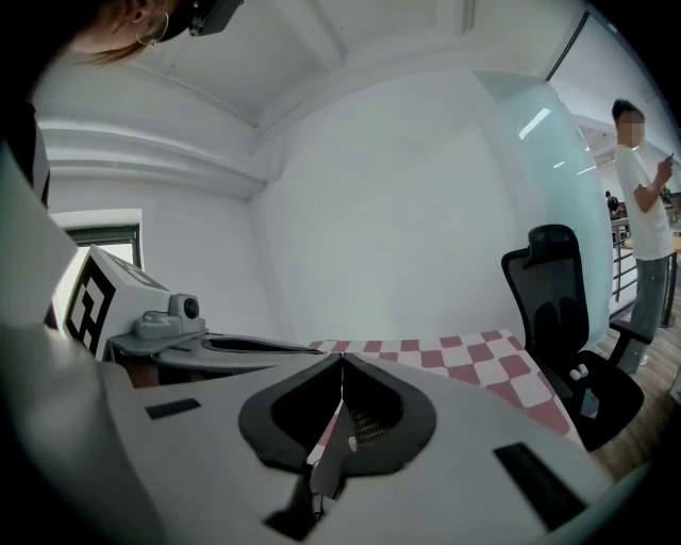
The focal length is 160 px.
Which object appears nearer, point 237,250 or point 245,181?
point 245,181

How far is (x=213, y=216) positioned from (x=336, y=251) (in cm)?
119.2

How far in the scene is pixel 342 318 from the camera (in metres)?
1.30

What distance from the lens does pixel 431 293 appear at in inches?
39.72

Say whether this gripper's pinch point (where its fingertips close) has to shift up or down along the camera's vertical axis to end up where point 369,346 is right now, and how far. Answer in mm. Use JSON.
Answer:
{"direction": "down", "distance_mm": 236}

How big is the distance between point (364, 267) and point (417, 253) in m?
0.39

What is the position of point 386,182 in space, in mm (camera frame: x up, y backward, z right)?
(621, -1006, 300)

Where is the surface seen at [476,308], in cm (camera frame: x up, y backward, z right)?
(-24.4, -89.5, 90.0)

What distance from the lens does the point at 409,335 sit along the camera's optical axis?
3.615 feet

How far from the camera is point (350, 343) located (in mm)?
648

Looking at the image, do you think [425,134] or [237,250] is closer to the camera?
[425,134]

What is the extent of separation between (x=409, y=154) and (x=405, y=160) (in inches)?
1.87

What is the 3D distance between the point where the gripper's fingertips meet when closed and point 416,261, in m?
1.05

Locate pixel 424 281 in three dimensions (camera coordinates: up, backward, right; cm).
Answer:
(-6.3, -102.0, 54.6)

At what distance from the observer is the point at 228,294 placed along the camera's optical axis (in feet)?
4.08

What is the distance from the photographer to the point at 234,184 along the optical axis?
1211mm

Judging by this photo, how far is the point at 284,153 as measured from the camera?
1.28 metres

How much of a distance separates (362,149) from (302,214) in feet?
2.30

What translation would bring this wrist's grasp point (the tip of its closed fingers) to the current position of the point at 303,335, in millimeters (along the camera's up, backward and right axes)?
(-579, -1402, -386)

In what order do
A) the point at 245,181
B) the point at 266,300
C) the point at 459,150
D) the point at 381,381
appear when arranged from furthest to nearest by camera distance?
the point at 266,300 → the point at 245,181 → the point at 459,150 → the point at 381,381

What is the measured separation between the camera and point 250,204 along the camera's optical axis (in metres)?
1.55

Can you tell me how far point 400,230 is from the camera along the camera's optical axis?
103.0cm

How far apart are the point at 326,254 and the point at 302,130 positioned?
120.5 cm

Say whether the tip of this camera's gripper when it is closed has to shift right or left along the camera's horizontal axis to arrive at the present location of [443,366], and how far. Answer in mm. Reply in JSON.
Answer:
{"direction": "right", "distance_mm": 283}

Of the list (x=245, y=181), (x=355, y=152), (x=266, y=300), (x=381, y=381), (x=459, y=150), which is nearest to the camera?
(x=381, y=381)

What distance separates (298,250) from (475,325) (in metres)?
1.50
